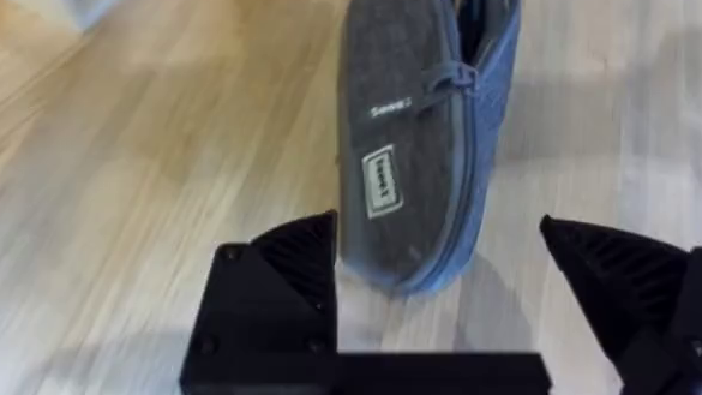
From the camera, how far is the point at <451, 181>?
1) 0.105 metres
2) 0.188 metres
2

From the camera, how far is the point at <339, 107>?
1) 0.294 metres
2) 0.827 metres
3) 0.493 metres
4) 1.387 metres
1

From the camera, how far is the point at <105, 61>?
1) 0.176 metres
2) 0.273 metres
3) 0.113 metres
2

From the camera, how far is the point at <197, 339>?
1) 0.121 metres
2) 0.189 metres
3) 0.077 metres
1

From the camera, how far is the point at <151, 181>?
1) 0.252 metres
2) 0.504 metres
1

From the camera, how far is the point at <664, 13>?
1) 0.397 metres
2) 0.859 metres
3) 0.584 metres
1

